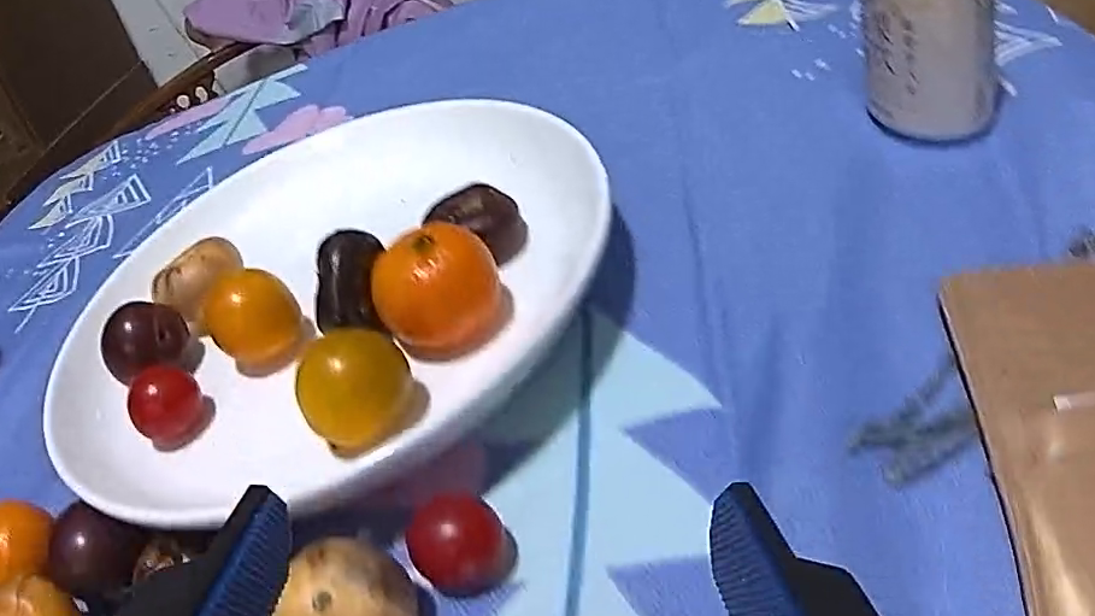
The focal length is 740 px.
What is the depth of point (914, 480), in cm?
17.7
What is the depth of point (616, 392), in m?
0.24
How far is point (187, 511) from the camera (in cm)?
20.0
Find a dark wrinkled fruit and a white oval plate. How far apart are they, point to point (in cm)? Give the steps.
Dark wrinkled fruit: pixel (488, 209), depth ~ 29.6 cm
White oval plate: pixel (375, 171), depth ~ 38.4 cm
Gap across the image ~ 6.9 cm
Depth gap = 38.4 - 29.6 = 8.8 cm
Distance = sqrt(gap across the image**2 + depth gap**2) = sqrt(6.9**2 + 8.8**2) = 11.2 cm
